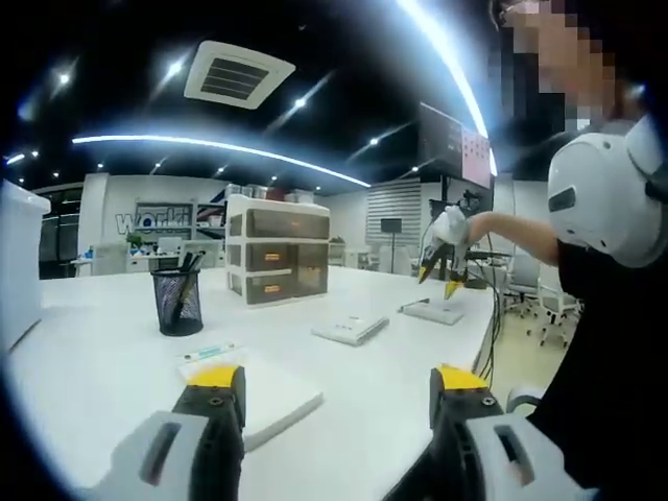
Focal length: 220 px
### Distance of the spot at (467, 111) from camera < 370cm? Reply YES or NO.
YES.

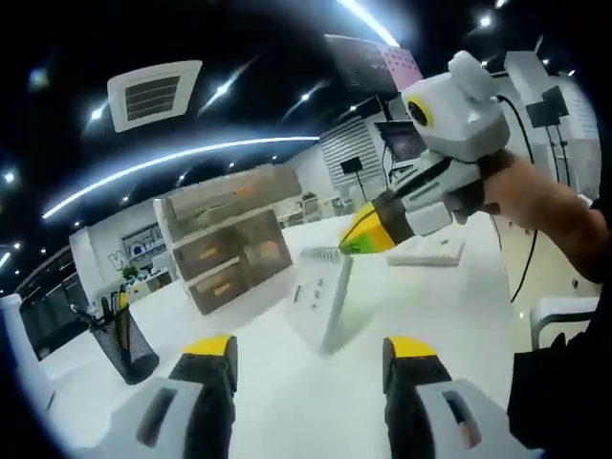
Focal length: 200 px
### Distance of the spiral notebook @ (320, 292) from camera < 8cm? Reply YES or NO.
NO.

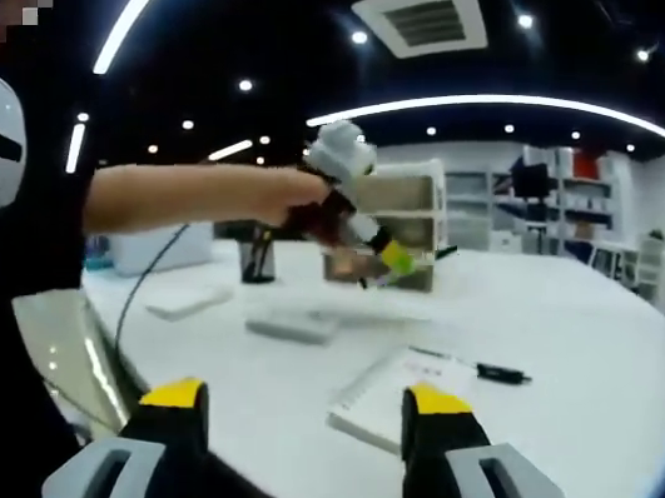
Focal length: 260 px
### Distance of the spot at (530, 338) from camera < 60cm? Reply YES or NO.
YES.

